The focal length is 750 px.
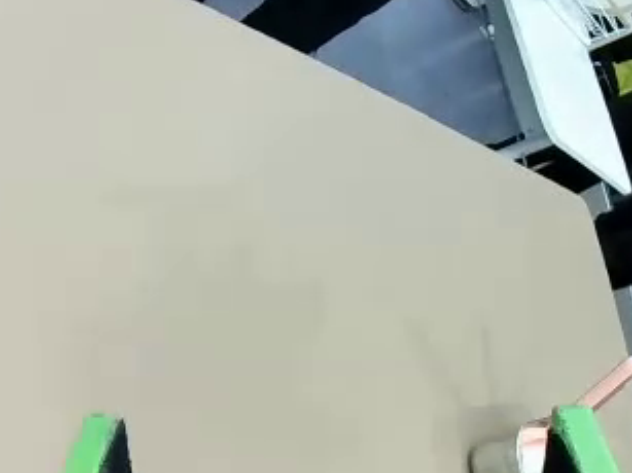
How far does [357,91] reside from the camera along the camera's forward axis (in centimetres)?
70.6

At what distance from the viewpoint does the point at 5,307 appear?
0.350m

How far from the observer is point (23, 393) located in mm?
343

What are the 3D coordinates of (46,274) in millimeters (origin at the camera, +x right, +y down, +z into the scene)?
(-142, 20, 377)

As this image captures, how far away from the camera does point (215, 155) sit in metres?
0.513

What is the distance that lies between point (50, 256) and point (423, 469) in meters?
0.360

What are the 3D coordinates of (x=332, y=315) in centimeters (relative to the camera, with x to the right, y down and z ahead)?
(1.2, 6.0, 56.4)

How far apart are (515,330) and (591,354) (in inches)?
10.88

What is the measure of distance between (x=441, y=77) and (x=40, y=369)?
8.777 ft

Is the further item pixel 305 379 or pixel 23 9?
pixel 305 379

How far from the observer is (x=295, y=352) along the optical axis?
1.692ft

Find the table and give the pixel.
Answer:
(184,253)

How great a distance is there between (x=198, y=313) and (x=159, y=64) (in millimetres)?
173

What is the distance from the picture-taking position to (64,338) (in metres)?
0.373

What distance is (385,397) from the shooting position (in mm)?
584

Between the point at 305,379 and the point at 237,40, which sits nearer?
the point at 305,379

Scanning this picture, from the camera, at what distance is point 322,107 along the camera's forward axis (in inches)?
25.38
